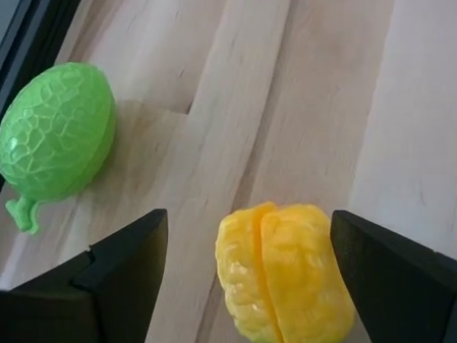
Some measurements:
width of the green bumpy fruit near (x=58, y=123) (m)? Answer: Best guess: 0.062 meters.
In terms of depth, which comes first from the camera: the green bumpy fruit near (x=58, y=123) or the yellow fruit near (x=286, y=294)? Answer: Going with the yellow fruit.
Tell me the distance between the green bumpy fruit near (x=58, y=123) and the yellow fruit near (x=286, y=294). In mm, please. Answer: Around 114 millimeters.
